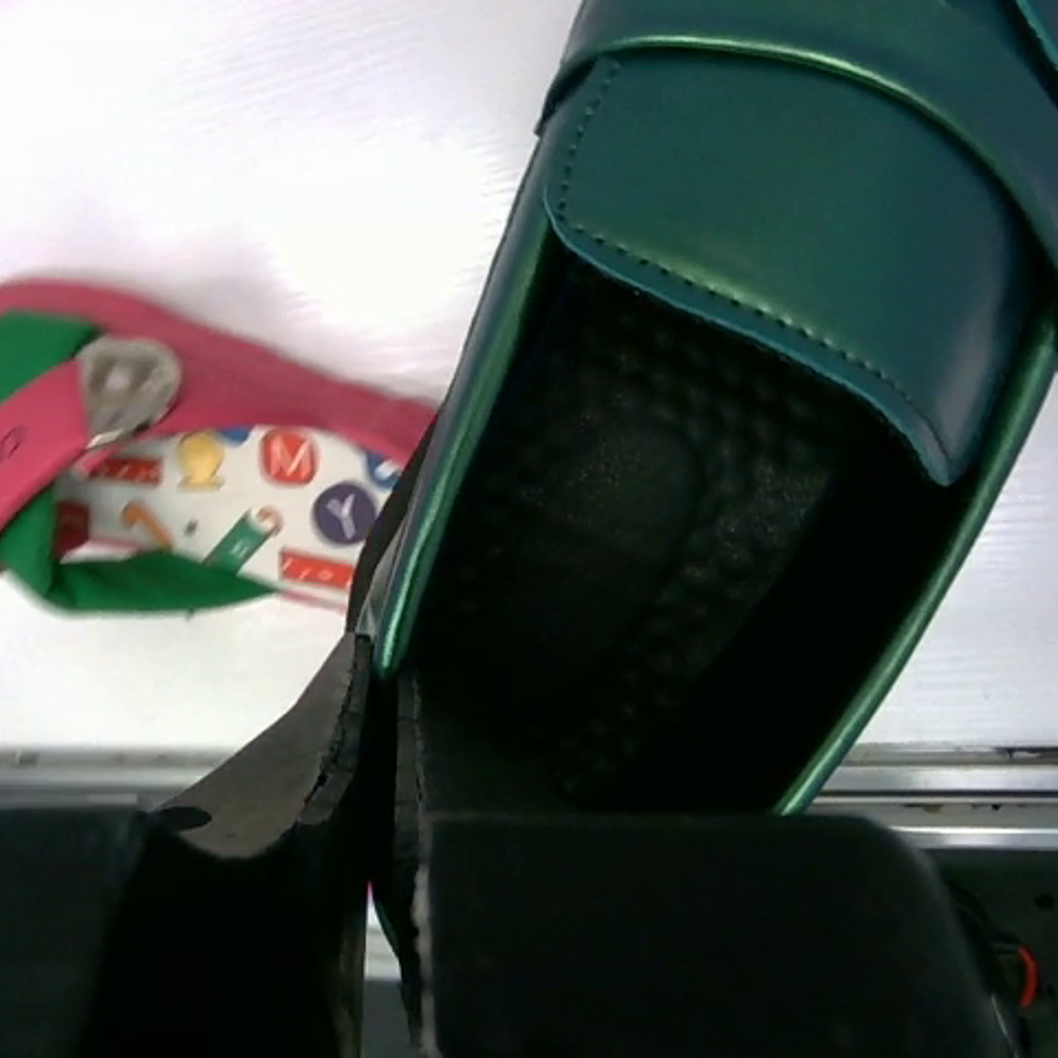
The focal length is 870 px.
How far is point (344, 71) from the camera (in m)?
0.310
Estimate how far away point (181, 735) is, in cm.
42.0
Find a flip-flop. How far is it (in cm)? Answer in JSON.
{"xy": [93, 386], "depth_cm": 29.7}
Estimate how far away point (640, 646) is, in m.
0.173
